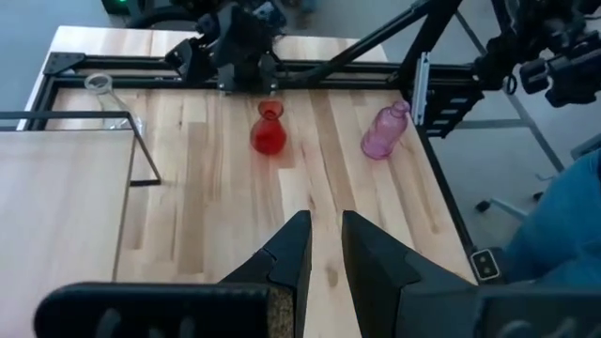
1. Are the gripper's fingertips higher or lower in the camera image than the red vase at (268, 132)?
lower
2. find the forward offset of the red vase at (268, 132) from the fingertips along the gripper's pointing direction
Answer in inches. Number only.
17.3
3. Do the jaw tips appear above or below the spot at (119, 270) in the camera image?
above
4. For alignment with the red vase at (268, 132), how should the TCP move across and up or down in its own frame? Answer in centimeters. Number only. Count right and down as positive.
(-7.3, 6.5)
